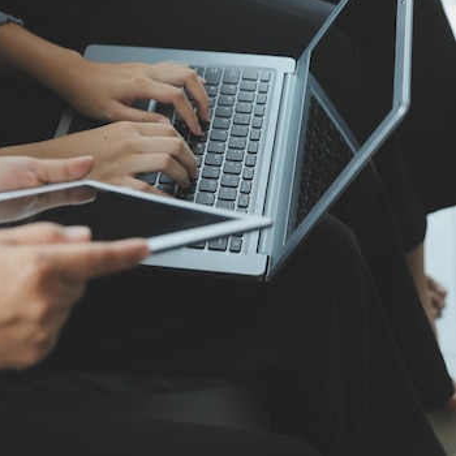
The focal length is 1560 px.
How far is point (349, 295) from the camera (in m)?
1.333
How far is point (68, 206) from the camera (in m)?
1.221
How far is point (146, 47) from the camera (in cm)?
156.2
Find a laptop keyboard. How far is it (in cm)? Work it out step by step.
Pixel: (220, 142)
Edges: (197, 246), (239, 69)
Apparent size = sqrt((239 - 197)**2 + (246 - 69)**2) = 182 px
True size ~ 16.8 cm
Depth = focal length * true size / apparent size = 1560 * 16.8 / 182 = 144.0 cm
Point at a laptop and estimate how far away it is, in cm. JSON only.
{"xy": [289, 120], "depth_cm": 146.5}
